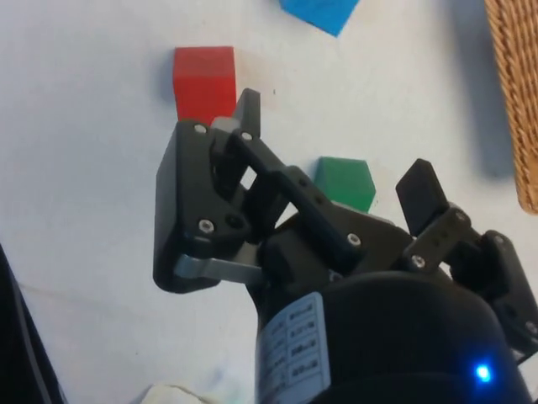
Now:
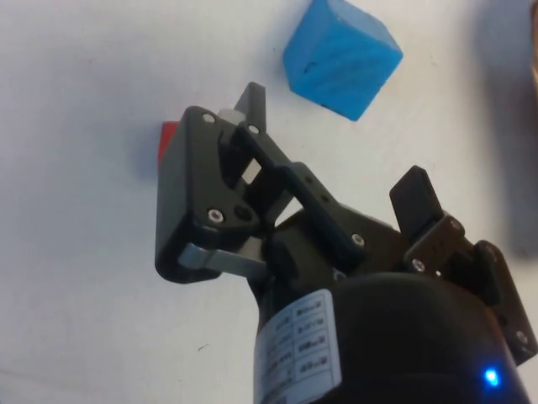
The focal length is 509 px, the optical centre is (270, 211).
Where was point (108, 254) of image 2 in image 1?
[128, 175]
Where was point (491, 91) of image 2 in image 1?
[455, 17]
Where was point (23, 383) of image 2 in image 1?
[53, 303]
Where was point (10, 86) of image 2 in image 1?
[47, 16]
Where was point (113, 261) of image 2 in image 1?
[132, 182]
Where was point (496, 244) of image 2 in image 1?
[468, 164]
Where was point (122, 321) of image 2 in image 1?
[140, 242]
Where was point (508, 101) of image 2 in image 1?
[470, 26]
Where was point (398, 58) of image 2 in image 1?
out of view
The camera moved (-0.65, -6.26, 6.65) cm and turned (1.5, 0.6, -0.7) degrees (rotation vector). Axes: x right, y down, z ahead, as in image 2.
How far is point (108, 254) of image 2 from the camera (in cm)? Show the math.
Same point in image 1: (128, 175)
Lens distortion: small
With the camera's turn undone = (128, 175) rotated by (-1.5, -0.6, 0.7) degrees = (123, 187)
Parallax in y = 187 - 254 = -67 px
Pixels from centre = 187 - 211 = -24 px
Depth = (focal length * move down - pixels from centre * move ahead) / parallax = (509 * (-6.26) - (-24) * 6.65) / (-67) = (-3186.34 - (-159.6)) / (-67) = -3026.74 / (-67) = 45.2 cm
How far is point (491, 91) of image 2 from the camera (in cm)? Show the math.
Same point in image 1: (455, 17)
Lens distortion: small
With the camera's turn undone = (455, 17) rotated by (-1.5, -0.6, 0.7) degrees = (450, 35)
Parallax in y = 35 - 91 = -56 px
Pixels from centre = 35 - 211 = -176 px
Depth = (focal length * move down - pixels from centre * move ahead) / parallax = (509 * (-6.26) - (-176) * 6.65) / (-56) = (-3186.34 - (-1170.4)) / (-56) = -2015.94 / (-56) = 36.0 cm
